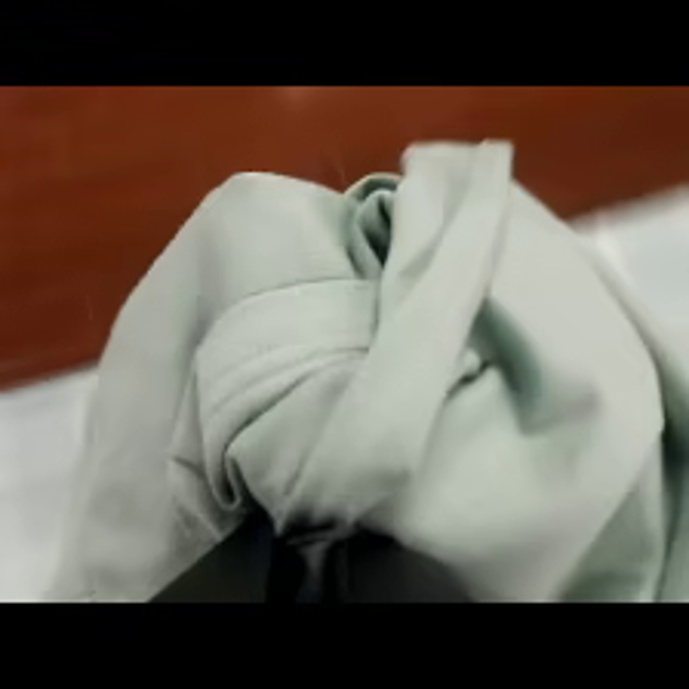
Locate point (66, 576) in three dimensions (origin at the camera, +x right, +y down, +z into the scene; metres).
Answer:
(-0.126, 0.105, 0.383)

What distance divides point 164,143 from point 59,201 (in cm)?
8.3

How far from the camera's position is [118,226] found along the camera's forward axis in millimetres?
469

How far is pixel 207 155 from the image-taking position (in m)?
0.49

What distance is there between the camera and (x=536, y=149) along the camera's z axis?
0.47 meters

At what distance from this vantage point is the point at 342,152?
482 millimetres

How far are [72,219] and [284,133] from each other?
0.16 metres

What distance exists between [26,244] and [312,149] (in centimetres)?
20.2

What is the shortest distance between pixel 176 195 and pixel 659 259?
31.0cm

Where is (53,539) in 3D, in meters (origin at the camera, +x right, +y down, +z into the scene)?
(-0.137, 0.087, 0.394)

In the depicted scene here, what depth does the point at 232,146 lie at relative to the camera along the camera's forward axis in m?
0.49

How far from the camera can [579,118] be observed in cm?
48.2

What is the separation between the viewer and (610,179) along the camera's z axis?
0.46 m

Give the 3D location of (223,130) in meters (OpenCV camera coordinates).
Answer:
(-0.053, -0.178, 0.495)

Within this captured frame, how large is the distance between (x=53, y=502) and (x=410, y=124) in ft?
1.11

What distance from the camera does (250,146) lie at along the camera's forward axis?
0.49m

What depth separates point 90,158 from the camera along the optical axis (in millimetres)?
492

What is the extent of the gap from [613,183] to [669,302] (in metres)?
0.09
